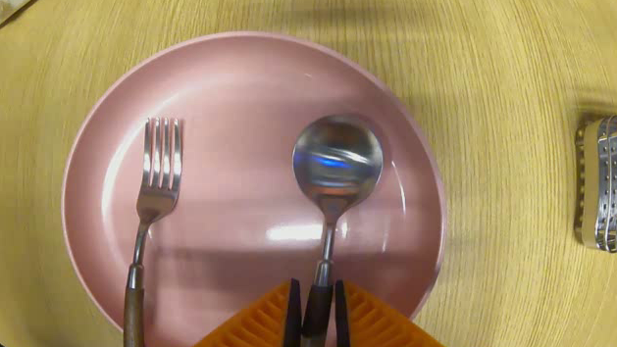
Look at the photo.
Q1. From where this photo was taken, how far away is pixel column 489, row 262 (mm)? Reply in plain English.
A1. 176 mm from the camera.

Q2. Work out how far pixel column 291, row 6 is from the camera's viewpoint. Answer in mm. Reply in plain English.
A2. That's 184 mm.

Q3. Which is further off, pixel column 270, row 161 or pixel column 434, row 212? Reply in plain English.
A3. Farther: pixel column 270, row 161

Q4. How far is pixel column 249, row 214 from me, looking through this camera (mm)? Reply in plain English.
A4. I'd say 177 mm.

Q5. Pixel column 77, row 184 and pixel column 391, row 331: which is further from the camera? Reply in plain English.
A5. Pixel column 77, row 184 is farther.

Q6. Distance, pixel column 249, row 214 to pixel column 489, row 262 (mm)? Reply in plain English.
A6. Straight line: 154 mm.

